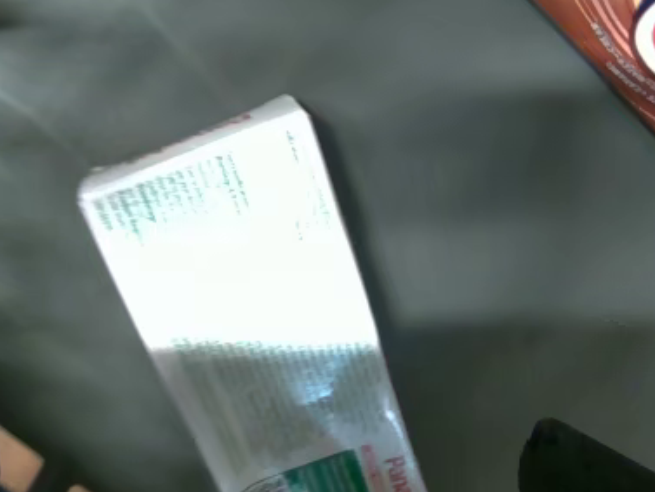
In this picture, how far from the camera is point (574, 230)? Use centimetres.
15.8 centimetres
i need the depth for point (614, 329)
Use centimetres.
17.0 centimetres
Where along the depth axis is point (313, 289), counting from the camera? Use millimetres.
134 millimetres
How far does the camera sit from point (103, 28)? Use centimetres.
12.5 centimetres
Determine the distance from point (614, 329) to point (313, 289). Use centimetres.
9.2 centimetres
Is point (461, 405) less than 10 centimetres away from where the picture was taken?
No
